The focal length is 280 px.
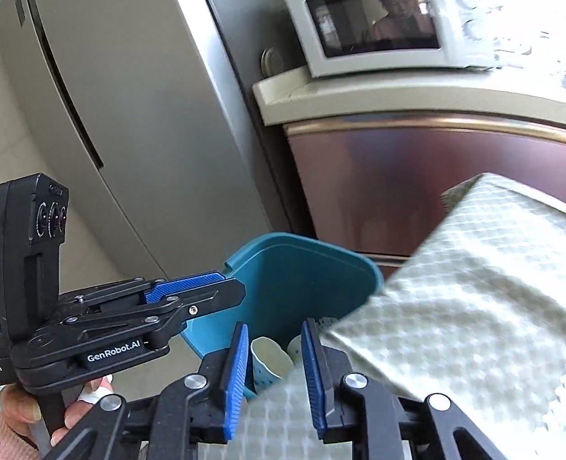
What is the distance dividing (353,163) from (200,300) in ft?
1.42

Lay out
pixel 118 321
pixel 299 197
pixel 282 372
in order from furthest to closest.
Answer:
pixel 299 197 → pixel 282 372 → pixel 118 321

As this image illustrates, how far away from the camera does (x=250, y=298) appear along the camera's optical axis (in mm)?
380

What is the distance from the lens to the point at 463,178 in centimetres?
41.5

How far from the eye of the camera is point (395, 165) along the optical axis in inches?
18.42

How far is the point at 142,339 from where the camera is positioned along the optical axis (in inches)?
3.90

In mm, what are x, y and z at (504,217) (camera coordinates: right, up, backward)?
(210, 19, -203)

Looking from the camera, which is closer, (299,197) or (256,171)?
(256,171)

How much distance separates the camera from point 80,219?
1018 mm

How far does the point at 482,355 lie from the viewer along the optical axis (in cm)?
12.4

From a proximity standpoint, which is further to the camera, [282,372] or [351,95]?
[351,95]

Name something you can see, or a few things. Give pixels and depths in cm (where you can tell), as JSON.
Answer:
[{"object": "white paper cup", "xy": [269, 363], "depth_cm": 35.3}, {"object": "white microwave", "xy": [376, 25]}, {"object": "grey fridge", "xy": [126, 106], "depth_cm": 50.0}, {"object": "tablecloth", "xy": [475, 310], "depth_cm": 14.9}]

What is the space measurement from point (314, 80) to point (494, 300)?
2.145 ft

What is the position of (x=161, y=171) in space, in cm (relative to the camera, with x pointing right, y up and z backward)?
(-27.8, 14.2, -59.5)

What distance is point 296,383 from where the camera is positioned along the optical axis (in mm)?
152

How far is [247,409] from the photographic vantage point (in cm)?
14.6

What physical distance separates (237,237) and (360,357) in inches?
20.22

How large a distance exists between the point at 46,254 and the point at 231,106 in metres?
0.43
